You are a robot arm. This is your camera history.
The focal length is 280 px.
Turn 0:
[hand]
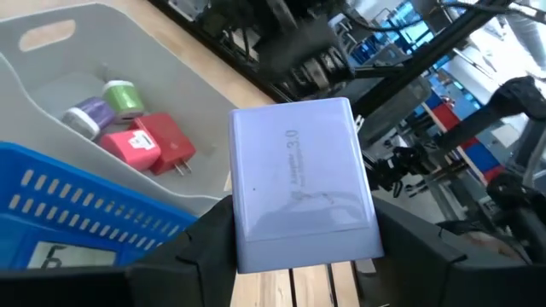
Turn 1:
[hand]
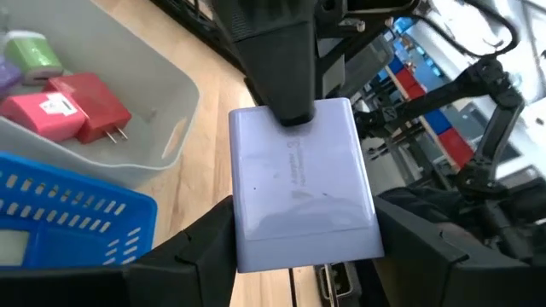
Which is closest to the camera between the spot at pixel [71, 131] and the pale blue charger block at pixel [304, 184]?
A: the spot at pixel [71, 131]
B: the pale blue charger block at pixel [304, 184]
B

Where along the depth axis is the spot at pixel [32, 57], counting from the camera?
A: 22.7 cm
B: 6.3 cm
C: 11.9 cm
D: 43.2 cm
A

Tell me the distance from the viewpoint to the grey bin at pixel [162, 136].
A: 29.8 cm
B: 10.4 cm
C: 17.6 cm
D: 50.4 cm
A

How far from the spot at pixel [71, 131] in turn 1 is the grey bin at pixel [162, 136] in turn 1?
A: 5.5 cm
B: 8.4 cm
B

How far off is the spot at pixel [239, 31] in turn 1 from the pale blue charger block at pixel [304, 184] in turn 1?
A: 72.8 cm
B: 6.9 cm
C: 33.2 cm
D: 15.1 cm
B

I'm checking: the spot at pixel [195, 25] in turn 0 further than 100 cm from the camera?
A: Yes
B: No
B

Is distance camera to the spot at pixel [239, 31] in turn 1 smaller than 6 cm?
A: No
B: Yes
A

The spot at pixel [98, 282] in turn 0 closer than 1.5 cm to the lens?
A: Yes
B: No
B

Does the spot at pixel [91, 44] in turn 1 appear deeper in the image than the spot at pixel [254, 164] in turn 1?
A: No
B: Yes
B

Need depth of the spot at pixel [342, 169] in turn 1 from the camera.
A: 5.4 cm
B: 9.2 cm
B

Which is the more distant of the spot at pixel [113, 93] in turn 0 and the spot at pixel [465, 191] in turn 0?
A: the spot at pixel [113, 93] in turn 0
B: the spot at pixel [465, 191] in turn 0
B

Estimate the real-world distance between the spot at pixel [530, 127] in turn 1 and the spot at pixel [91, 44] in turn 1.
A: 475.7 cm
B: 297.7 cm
A

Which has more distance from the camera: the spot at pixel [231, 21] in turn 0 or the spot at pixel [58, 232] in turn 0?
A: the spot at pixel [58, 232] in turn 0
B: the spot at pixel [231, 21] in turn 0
B

